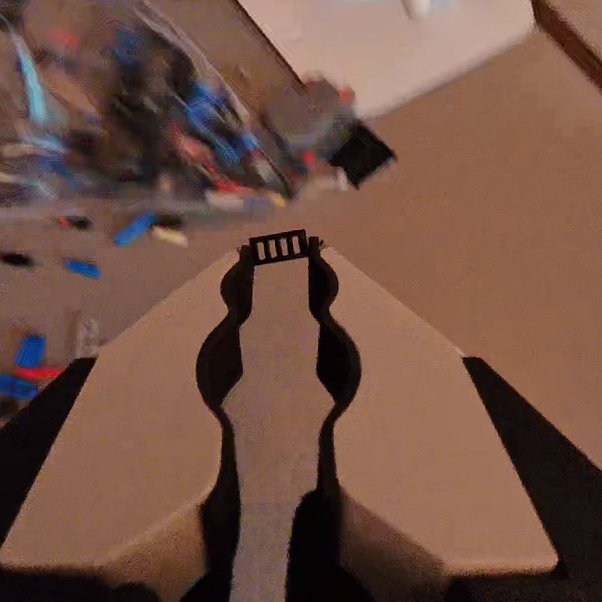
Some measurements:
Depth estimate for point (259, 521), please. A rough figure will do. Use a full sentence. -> Along the camera's viewing axis, point (259, 521) is 24 cm out.
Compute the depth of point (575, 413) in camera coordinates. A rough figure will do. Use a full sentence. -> Point (575, 413) appears at a camera distance of 27 cm.
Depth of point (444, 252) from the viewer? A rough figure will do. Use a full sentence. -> Measured from the camera, point (444, 252) is 30 cm away.
